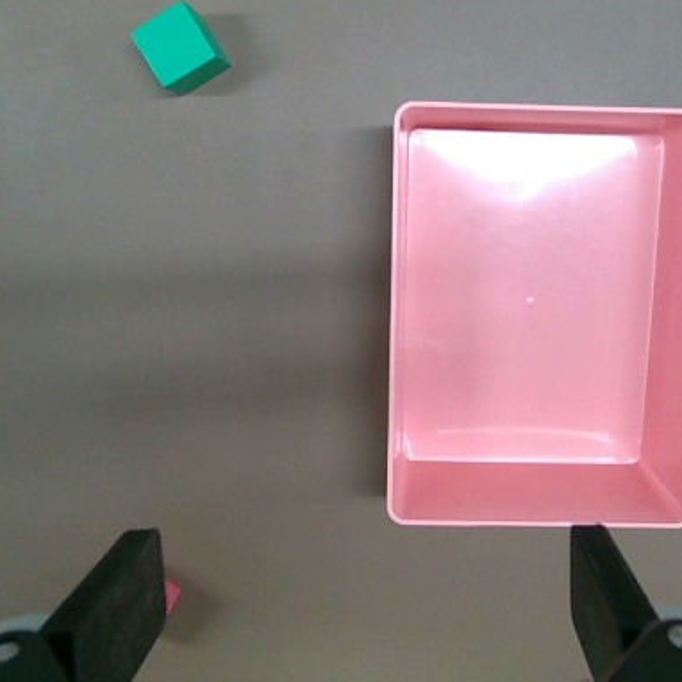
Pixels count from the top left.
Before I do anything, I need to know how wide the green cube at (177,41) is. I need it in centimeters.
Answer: approx. 5.4 cm
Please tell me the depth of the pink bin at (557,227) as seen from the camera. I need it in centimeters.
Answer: approx. 60.0 cm
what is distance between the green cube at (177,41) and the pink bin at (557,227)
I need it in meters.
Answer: approx. 0.343 m
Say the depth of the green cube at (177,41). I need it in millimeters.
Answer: approx. 528 mm
